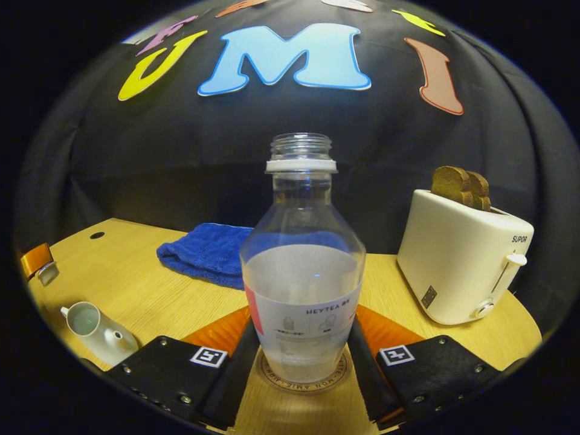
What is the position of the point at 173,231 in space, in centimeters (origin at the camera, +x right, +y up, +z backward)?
(-31.2, -3.8, -44.0)

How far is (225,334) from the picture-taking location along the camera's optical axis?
0.089 m

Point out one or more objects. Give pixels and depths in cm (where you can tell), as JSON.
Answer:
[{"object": "open white teapot", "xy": [98, 329]}, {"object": "cream toaster", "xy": [460, 266], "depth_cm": 12.8}, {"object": "light wooden table", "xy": [167, 296], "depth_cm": 20.6}, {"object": "folded blue towel", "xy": [203, 254], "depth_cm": 27.7}, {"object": "water bottle", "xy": [301, 266]}, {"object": "round coaster", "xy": [304, 388]}]

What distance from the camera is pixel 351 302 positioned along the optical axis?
7.8cm

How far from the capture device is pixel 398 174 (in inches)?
12.40

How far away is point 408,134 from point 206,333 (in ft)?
1.424

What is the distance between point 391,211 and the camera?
33.8cm

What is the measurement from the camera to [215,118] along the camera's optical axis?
31.5cm

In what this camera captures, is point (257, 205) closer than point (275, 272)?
No

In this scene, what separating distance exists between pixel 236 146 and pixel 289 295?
13.36 inches

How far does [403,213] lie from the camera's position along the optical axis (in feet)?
1.100

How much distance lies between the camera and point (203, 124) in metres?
0.321

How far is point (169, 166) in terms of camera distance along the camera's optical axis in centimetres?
36.4

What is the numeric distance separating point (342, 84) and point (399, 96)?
119 millimetres

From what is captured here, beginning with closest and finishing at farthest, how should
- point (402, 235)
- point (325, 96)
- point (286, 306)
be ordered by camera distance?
1. point (286, 306)
2. point (325, 96)
3. point (402, 235)

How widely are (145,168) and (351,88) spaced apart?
0.516 metres

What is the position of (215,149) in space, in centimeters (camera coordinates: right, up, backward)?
(-15.0, 15.3, -33.9)

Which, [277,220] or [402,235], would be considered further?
[402,235]
